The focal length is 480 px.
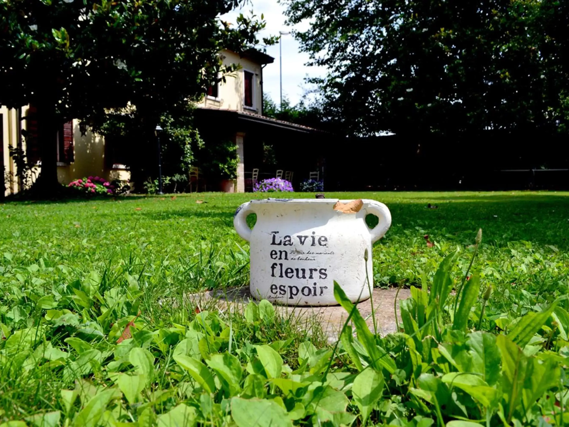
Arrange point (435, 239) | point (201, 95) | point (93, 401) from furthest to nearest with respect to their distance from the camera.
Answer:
point (201, 95)
point (435, 239)
point (93, 401)

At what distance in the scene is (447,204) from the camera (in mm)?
8664

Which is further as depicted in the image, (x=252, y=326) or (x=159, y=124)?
(x=159, y=124)

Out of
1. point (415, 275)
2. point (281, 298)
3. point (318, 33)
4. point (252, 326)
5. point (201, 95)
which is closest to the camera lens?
point (252, 326)

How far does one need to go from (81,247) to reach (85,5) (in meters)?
8.21

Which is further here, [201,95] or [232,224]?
[201,95]

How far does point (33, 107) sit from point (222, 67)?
19.0 feet

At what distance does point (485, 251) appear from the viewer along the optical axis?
330cm

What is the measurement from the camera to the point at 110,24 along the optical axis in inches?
373

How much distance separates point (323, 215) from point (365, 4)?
77.2 feet

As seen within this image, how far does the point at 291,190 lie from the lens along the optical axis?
1898 centimetres

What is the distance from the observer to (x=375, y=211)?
6.72ft

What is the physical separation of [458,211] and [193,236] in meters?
4.39

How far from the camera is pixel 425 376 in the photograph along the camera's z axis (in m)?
1.05

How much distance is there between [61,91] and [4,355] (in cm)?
1096

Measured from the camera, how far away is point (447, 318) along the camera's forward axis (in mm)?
1633

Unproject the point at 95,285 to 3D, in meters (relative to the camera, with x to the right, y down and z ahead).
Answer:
(-0.79, 0.30, 2.00)

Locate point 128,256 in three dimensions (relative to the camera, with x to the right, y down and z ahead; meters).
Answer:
(-1.00, 0.28, 3.08)

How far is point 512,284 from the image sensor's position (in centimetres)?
233

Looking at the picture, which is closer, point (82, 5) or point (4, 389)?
point (4, 389)

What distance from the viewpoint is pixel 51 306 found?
1.70 meters

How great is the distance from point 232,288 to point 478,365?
55.3 inches

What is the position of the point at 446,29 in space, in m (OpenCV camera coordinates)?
(6.82, -7.73, 20.03)
